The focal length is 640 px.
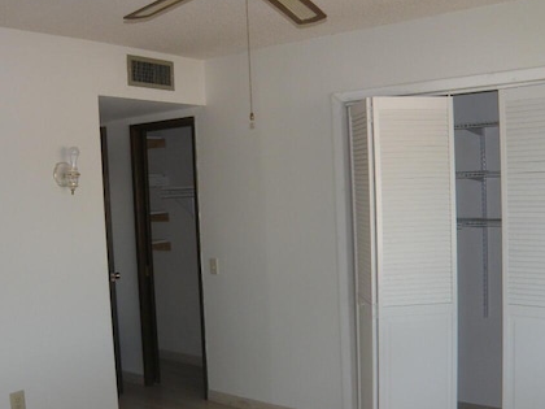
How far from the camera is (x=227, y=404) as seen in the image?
14.8 ft

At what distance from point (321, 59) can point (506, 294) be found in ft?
5.72

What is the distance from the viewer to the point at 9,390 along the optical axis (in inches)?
130

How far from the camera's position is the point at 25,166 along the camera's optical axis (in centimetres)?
341

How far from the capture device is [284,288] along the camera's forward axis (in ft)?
13.7

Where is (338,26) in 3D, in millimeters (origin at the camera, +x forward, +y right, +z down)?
(3726, 373, -1017)

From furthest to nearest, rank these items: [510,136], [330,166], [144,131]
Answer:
1. [144,131]
2. [330,166]
3. [510,136]

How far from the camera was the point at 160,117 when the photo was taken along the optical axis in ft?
15.5

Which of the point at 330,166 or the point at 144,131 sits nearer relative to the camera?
the point at 330,166

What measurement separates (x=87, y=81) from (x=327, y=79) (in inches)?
56.4

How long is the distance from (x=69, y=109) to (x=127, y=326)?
2.13 m

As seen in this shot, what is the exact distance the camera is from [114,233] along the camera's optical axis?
513 centimetres

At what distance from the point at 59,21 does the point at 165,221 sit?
9.02 feet

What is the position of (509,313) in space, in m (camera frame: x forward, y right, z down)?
(3.35, 1.23, 0.57)

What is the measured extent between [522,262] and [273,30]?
186cm

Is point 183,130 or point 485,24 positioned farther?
point 183,130

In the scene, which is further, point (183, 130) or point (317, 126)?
point (183, 130)

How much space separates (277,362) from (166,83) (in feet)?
6.53

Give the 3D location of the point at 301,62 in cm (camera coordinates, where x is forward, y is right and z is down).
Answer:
(402, 18, -88)

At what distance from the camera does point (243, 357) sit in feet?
14.5

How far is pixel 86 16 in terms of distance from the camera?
321 centimetres

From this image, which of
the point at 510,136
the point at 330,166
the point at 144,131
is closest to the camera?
the point at 510,136

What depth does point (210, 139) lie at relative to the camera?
4.50m
